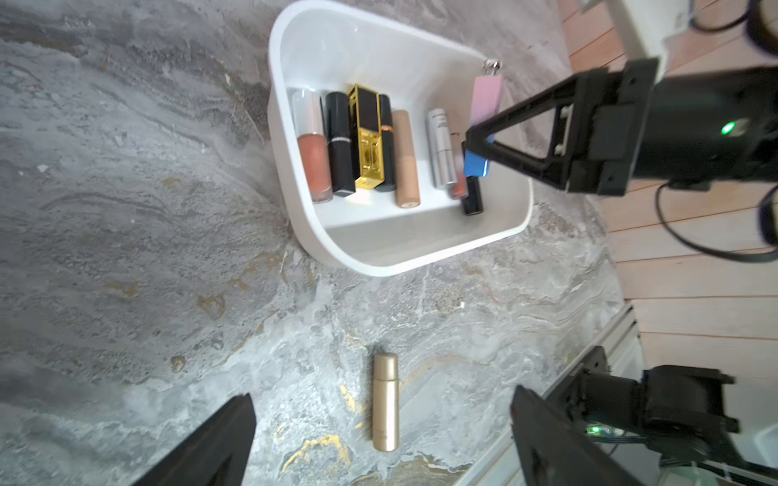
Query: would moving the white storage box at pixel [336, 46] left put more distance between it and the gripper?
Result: Yes
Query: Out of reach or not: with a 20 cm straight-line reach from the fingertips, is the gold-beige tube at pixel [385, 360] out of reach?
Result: No
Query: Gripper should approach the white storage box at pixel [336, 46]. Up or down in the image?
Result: up
